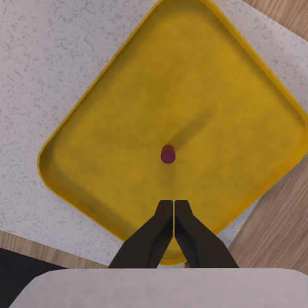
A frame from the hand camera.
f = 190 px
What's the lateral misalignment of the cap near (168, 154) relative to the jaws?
0.3 inches to the left

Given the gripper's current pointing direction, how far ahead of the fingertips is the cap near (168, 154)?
4.2 inches

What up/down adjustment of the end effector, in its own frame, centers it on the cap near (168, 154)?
0.5 inches up

